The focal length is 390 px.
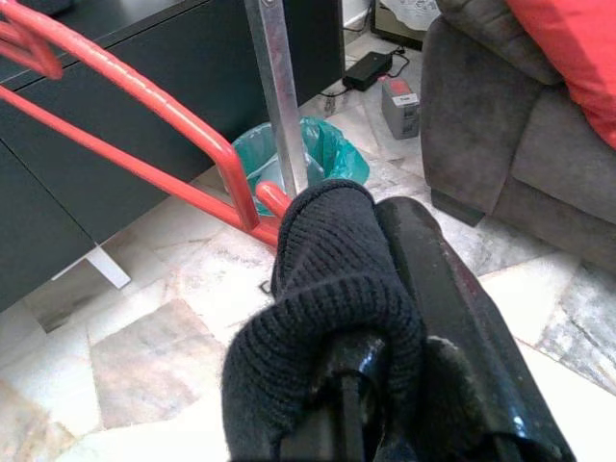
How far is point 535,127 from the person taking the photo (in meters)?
0.64

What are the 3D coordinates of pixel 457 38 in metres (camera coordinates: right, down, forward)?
(0.249, -0.315, 0.663)

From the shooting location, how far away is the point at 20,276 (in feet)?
2.28

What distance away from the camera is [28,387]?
84.0 cm

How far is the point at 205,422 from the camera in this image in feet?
2.47

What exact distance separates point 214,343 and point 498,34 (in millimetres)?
779

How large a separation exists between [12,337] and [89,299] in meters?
0.18

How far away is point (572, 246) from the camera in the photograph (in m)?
0.78

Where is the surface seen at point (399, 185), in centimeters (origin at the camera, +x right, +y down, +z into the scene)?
(24.6, -10.7, 107.8)

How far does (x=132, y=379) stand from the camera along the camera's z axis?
0.82 meters

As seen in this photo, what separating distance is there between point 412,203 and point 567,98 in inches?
25.19

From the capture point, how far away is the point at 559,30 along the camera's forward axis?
50.2 cm

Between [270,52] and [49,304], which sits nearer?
[270,52]

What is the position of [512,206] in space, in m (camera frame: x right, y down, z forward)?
(0.420, -0.037, 0.813)

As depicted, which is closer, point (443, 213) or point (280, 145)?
point (280, 145)

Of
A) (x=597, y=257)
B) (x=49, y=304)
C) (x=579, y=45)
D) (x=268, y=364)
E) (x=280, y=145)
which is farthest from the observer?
(x=49, y=304)

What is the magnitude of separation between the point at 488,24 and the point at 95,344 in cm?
99.3

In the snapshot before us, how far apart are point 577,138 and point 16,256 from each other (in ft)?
3.08

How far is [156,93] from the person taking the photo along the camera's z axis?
4.70 inches

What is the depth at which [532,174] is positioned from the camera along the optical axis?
0.70 meters

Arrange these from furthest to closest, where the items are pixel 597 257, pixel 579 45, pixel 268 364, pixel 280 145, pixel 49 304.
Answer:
pixel 49 304
pixel 597 257
pixel 579 45
pixel 280 145
pixel 268 364

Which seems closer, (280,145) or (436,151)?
(280,145)

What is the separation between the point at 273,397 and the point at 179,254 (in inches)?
39.70
